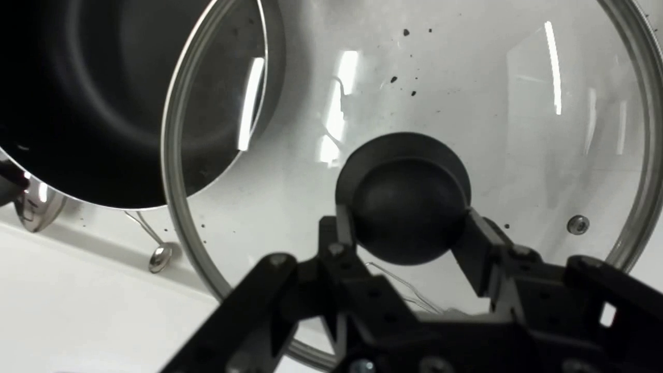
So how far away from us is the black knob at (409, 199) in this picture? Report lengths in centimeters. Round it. 15 cm.
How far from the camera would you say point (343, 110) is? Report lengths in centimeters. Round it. 37 cm.
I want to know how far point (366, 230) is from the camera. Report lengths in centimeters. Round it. 16 cm.
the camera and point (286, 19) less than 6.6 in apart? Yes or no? No.
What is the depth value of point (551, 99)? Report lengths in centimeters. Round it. 34 cm.
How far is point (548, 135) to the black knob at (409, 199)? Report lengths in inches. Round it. 10 in.
